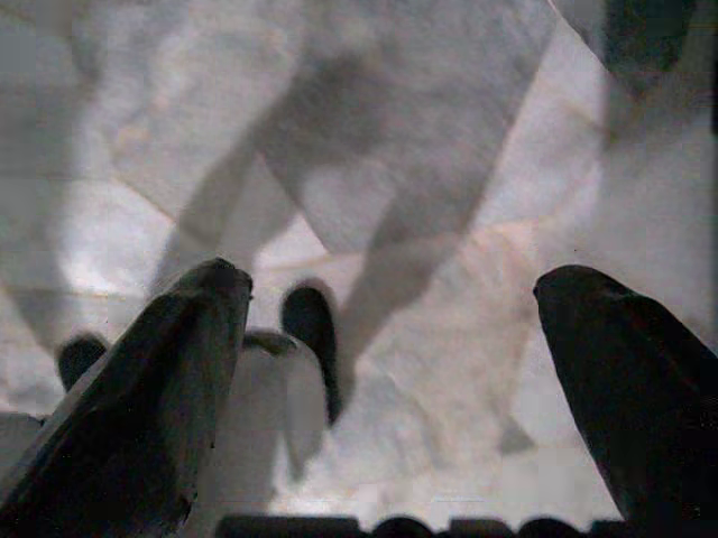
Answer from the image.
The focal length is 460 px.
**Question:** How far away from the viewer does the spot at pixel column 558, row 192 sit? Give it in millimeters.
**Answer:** I'd say 626 millimeters.

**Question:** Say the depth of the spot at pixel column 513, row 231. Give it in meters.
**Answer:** The spot at pixel column 513, row 231 sits about 0.625 meters away.

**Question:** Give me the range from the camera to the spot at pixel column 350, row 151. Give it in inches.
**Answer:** Somewhere near 24.1 inches.

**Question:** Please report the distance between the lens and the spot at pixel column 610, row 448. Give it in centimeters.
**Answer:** 7.6 centimeters, roughly.

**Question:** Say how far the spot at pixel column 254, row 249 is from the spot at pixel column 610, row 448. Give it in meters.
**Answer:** It's about 0.564 meters.

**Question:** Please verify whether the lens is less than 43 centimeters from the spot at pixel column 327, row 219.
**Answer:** no

